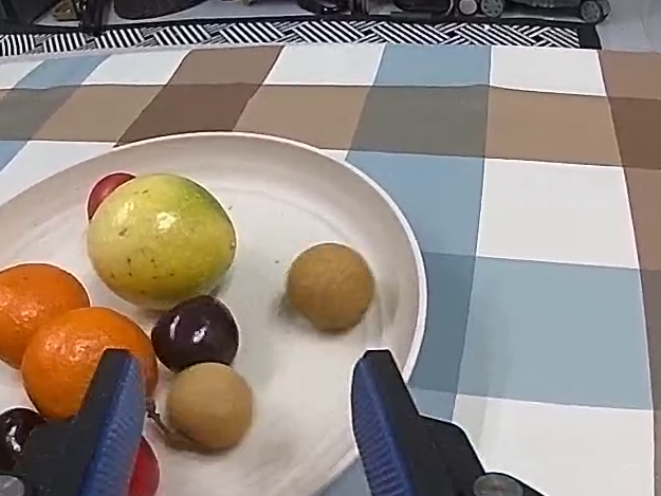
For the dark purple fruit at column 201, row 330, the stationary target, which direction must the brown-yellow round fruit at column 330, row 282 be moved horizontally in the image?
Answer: left
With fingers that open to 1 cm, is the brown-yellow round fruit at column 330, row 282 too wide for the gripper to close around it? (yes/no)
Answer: yes
